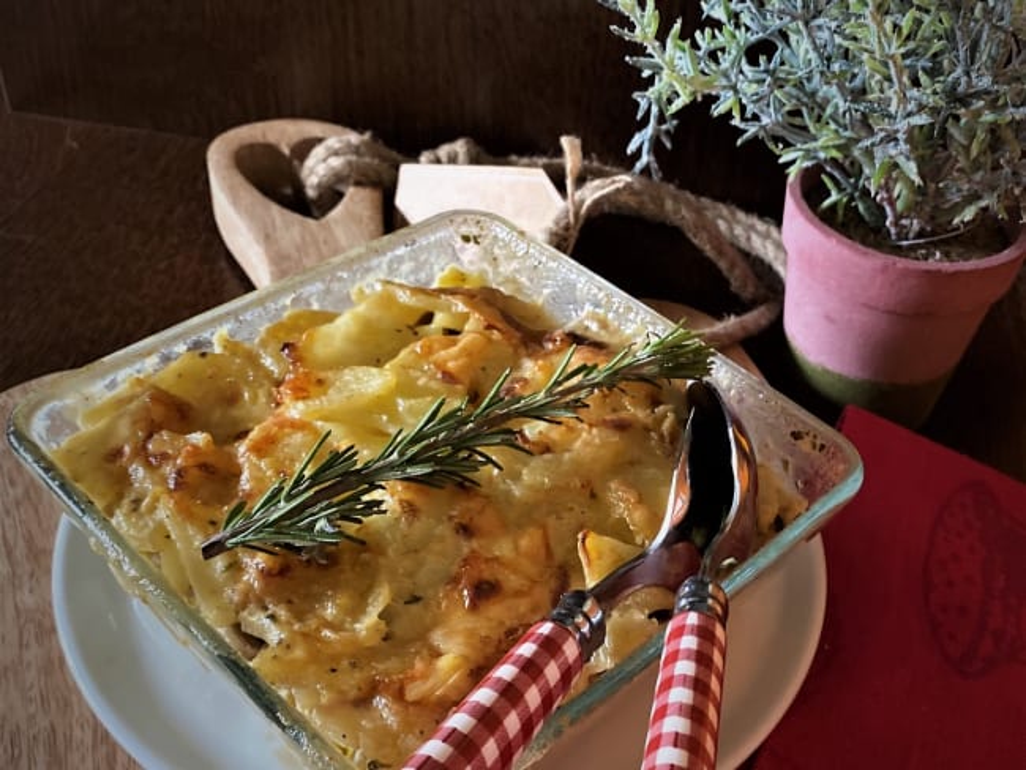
(1) Which one is more distant from the lens: the heart-shaped cutting board handle seen at (x=264, y=209) or the potato gratin?
Solution: The heart-shaped cutting board handle
(2) Checking: how far is the rope seen at (x=578, y=209) from my camera right now (centimeters)? Round it.
Solution: 64 centimetres
(3) How long is the rosemary sprig, measured along its longest visible side (centimeters)? Round it.
Solution: 15 centimetres
(4) Give me the width of the heart-shaped cutting board handle seen at (x=264, y=209), please. (in centimeters) Round it.
Solution: 7 centimetres
(5) Which of the rosemary sprig and the terracotta flower pot seen at (x=879, y=313) is at the greater distance from the camera?
Solution: The terracotta flower pot
